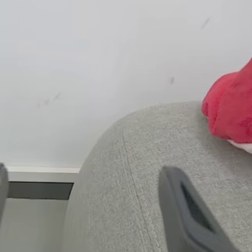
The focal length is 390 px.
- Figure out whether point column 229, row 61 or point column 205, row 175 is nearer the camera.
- point column 205, row 175
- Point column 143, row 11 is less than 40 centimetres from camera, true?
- nope
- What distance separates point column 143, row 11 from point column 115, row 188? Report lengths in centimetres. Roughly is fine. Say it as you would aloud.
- thirty-four centimetres
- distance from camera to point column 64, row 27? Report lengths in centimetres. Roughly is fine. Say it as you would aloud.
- fifty-six centimetres
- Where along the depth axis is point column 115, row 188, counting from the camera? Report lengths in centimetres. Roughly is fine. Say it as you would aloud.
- twenty-nine centimetres
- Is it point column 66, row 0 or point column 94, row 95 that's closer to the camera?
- point column 66, row 0
